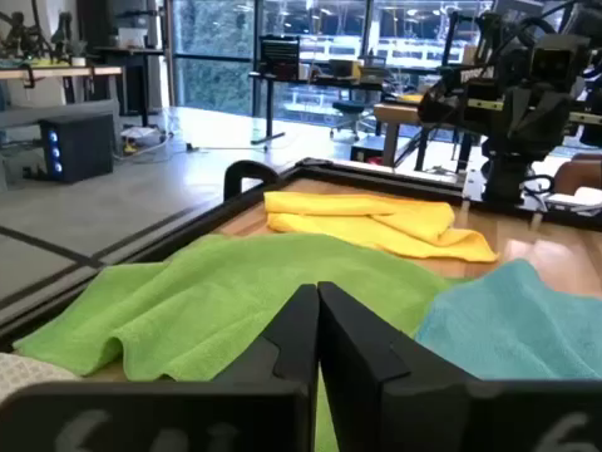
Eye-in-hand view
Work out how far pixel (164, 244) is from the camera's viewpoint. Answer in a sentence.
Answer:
Pixel (164, 244) sits about 468 millimeters away.
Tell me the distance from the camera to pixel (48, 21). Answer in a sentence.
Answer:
It's 3212 millimeters away.
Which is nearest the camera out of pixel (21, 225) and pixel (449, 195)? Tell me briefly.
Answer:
Pixel (449, 195), I think.
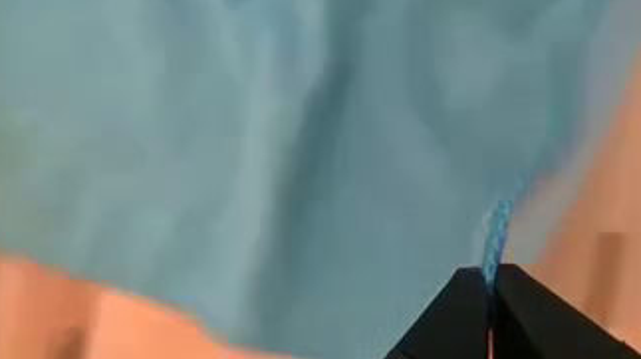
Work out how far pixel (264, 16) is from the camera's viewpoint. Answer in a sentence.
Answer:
Pixel (264, 16) sits about 249 millimeters away.
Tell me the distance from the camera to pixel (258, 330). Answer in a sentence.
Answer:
It's 240 millimeters away.
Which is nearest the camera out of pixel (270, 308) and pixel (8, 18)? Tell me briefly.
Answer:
Pixel (270, 308), I think.
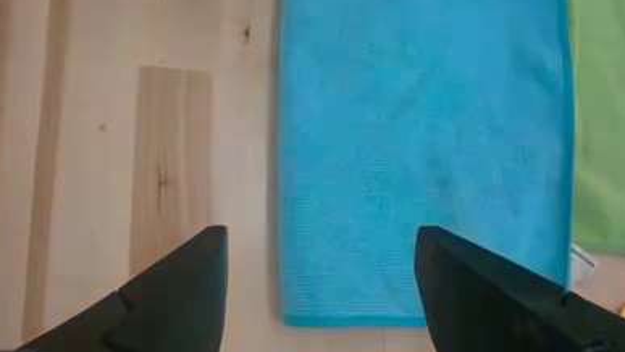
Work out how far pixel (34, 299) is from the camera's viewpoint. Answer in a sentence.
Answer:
Pixel (34, 299) sits about 222 millimeters away.
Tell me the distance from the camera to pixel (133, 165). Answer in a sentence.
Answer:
It's 247 millimeters away.
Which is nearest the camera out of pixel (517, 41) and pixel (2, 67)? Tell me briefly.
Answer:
Pixel (2, 67), I think.
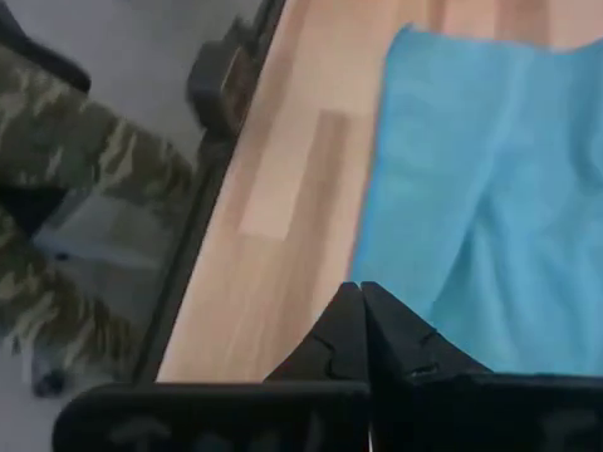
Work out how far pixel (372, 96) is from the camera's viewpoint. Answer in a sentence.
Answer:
Pixel (372, 96) sits about 320 millimeters away.
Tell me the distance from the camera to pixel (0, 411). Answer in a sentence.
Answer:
It's 954 millimeters away.
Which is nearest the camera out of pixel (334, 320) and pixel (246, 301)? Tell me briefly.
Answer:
Pixel (334, 320), I think.
